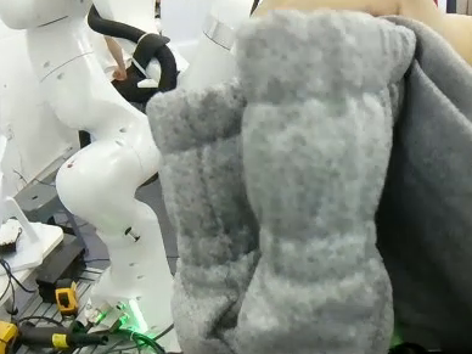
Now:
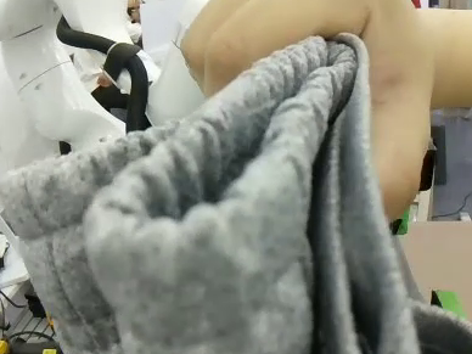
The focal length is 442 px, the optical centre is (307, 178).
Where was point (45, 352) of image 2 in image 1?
[55, 336]
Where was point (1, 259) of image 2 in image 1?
[14, 244]
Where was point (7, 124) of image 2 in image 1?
[22, 112]
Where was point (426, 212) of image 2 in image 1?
hidden
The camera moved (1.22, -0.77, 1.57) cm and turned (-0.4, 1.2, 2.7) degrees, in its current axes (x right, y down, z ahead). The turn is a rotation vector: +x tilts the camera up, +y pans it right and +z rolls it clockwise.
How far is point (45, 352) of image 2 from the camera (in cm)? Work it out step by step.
In image 1: (55, 336)
Lens distortion: too large to triangulate
Depth ≈ 66.3 cm
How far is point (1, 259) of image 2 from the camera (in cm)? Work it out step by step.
In image 1: (14, 244)
Lens distortion: too large to triangulate
Depth ≈ 88.8 cm
